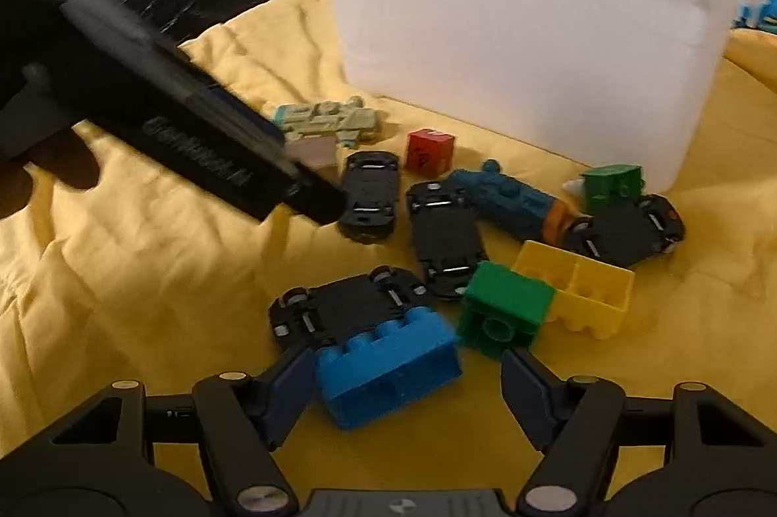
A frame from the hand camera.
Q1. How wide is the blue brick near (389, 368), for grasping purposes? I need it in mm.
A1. 30 mm

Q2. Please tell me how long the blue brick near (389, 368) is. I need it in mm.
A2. 51 mm

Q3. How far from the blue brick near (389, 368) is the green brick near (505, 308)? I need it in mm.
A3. 46 mm

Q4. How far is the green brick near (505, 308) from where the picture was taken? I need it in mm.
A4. 172 mm

